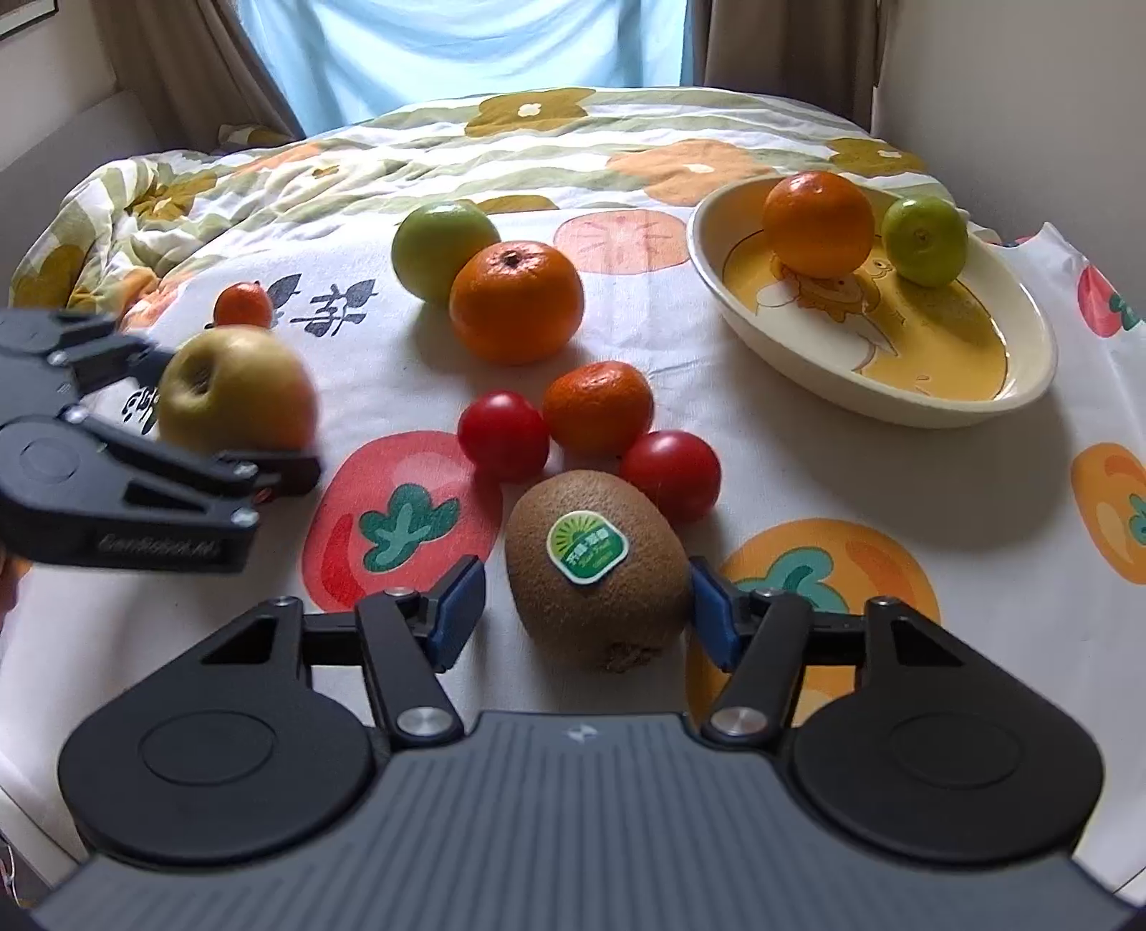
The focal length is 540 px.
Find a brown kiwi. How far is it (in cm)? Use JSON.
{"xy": [599, 566], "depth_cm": 11.8}
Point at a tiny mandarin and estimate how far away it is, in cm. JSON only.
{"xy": [244, 304], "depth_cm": 25.1}
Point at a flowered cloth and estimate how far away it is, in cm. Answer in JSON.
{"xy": [824, 465], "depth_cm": 19.1}
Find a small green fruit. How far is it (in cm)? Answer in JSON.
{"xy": [925, 240], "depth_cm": 22.9}
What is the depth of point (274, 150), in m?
1.036
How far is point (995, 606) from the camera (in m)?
0.145
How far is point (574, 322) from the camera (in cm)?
22.4
